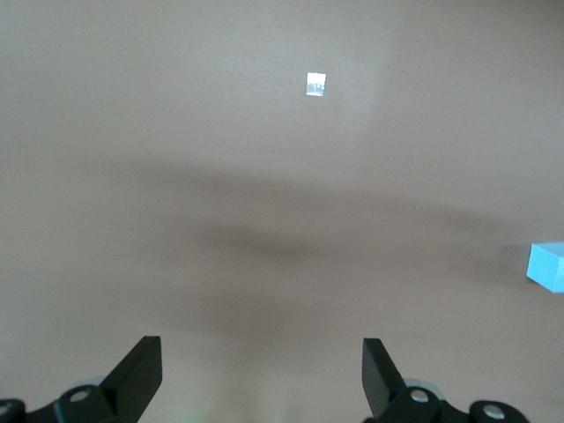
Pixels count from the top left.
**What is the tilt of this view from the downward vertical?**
approximately 17°

